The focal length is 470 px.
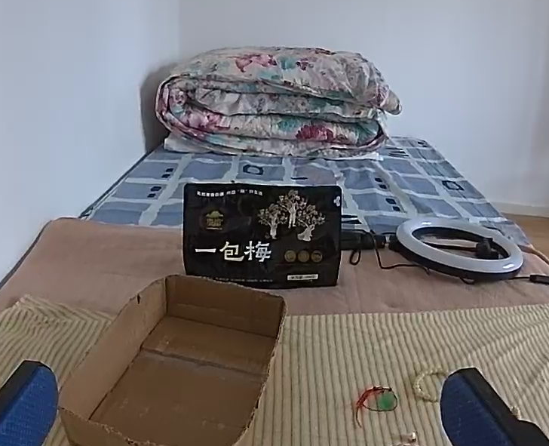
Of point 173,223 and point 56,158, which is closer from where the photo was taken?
point 56,158

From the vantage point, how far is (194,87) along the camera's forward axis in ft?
4.393

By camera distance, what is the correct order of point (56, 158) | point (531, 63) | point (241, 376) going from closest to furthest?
point (241, 376)
point (56, 158)
point (531, 63)

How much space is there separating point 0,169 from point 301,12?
141.3 cm

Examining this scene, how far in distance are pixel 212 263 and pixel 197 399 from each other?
0.835 ft

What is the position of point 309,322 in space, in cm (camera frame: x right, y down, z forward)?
(4.8, 13.3, 61.5)

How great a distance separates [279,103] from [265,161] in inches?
7.42

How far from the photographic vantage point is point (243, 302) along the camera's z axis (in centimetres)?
57.2

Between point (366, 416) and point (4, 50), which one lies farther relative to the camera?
point (4, 50)

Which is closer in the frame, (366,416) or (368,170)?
(366,416)

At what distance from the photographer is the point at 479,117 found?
6.064 ft

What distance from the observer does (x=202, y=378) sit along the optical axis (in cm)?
49.4

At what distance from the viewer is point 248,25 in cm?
173.3

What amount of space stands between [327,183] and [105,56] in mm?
657

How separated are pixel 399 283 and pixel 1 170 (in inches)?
26.18

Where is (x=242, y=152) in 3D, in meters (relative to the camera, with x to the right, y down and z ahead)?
(-0.098, -0.218, 1.432)

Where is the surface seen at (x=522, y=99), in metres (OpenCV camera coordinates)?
(1.102, -0.546, 1.806)

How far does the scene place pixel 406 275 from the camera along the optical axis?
0.758 metres

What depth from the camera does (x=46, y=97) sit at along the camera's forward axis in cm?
76.4

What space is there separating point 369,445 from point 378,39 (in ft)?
5.462

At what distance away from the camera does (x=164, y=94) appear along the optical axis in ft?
4.349

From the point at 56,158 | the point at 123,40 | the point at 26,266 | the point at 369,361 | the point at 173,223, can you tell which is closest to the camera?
the point at 369,361

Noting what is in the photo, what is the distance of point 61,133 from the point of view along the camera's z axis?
843mm
